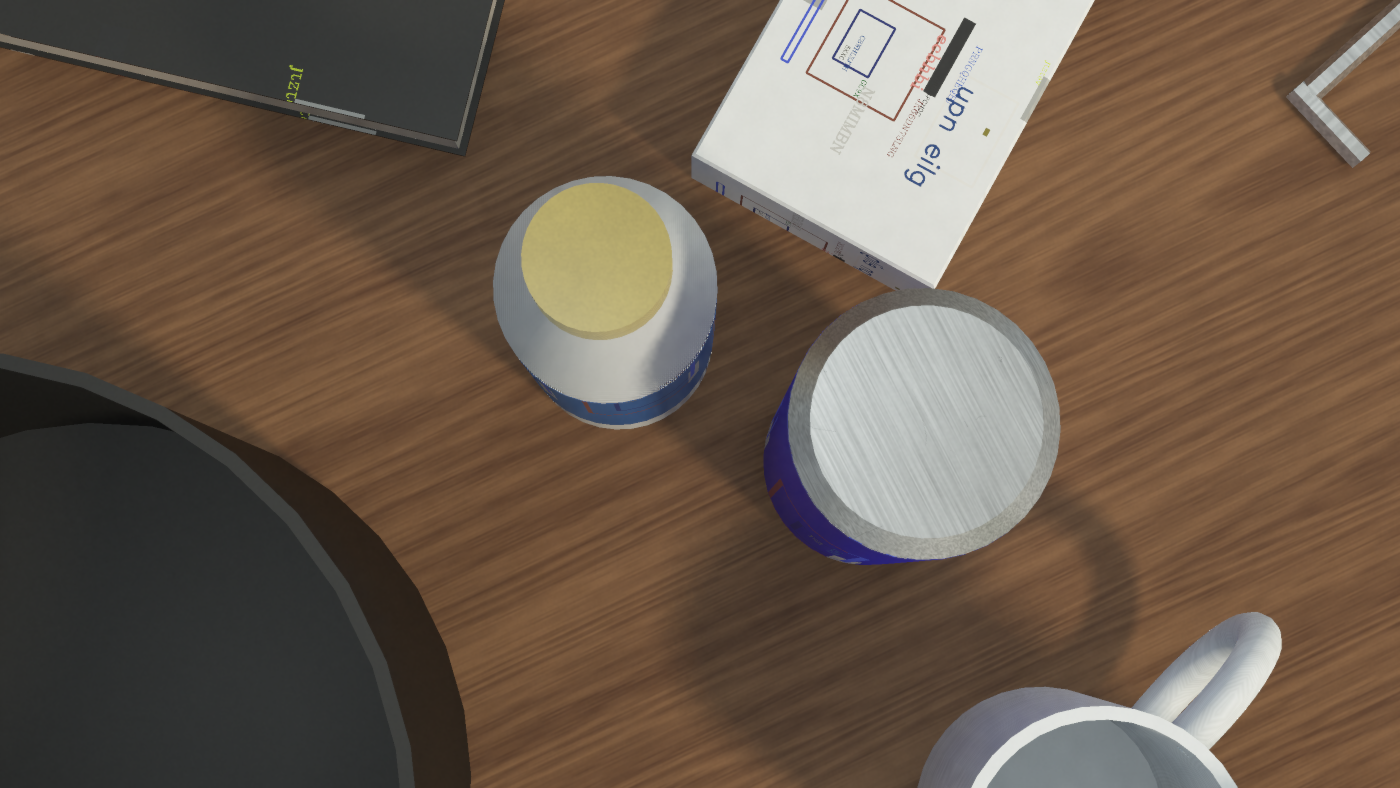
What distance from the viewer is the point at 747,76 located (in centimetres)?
48.1

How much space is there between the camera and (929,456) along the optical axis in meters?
0.366

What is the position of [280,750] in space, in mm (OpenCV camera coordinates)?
(-107, 91, 489)

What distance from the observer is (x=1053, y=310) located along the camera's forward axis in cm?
50.5

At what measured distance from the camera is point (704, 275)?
1.350 ft

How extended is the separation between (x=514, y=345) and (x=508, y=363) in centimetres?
8.9

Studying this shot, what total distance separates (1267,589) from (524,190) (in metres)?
0.221

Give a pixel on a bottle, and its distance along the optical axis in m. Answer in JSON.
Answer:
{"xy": [609, 300], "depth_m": 0.378}

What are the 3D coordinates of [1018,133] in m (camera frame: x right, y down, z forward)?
(0.080, -0.066, 0.481)

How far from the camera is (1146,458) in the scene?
501mm

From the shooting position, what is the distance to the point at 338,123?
50.8cm

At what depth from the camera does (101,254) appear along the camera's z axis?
0.505 meters

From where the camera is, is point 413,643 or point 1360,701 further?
point 1360,701

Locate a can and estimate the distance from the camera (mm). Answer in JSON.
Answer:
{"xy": [912, 431], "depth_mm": 367}

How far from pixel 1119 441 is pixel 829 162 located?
107 mm

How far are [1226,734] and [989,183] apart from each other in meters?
0.155

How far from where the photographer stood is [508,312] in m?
0.410

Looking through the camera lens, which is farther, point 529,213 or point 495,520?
point 495,520
